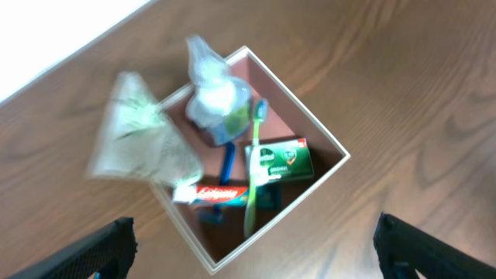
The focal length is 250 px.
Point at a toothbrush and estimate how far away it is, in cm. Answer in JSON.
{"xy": [260, 113], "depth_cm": 35.0}
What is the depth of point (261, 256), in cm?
33.9
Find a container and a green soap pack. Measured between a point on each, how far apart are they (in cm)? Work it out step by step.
Container: at (218, 243), depth ≈ 34.5 cm
Green soap pack: at (284, 155), depth ≈ 35.1 cm
Gap in the image plane ≈ 15.2 cm
Depth gap = 35.1 - 34.5 = 0.6 cm
Distance = √(gap in the image plane² + depth gap²) = √(15.2² + 0.6²) = 15.2 cm
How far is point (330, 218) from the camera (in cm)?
35.1
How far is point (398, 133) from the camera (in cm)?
38.5
